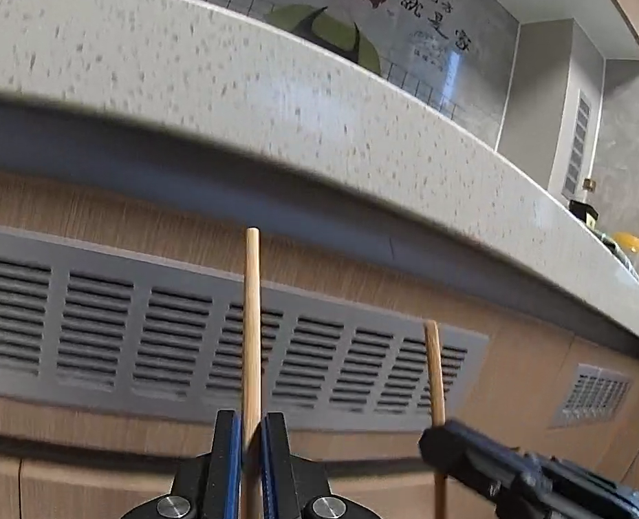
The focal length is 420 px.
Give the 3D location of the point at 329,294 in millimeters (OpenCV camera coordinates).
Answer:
(5, 18, 222)

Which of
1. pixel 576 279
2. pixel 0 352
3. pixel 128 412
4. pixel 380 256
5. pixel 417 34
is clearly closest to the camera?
pixel 0 352

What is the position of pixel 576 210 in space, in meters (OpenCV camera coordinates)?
(0.629, -0.134, 0.892)

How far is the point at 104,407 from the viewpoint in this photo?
0.581ft

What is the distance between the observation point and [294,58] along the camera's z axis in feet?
0.52

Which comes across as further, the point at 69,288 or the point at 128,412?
the point at 128,412

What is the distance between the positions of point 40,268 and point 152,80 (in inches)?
3.64

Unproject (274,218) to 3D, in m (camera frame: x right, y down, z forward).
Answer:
(-0.021, -0.019, 0.198)

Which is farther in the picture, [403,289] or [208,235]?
[403,289]

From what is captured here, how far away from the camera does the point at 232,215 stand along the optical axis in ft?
0.62

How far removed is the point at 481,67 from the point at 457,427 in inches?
41.95

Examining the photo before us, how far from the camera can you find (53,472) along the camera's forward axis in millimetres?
177

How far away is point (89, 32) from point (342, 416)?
0.784ft

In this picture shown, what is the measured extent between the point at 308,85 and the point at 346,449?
217 mm

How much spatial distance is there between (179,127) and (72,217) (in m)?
0.06

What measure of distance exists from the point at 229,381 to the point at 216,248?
2.76 inches

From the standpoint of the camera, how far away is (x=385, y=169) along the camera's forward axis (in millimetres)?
190

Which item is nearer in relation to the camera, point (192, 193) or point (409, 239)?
point (192, 193)

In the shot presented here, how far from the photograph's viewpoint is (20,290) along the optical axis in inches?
5.83

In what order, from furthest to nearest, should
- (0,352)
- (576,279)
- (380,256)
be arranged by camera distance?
(576,279) > (380,256) > (0,352)

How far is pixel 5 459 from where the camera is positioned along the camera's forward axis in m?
0.17

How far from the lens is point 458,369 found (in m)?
0.29

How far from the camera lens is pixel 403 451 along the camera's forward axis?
0.940ft
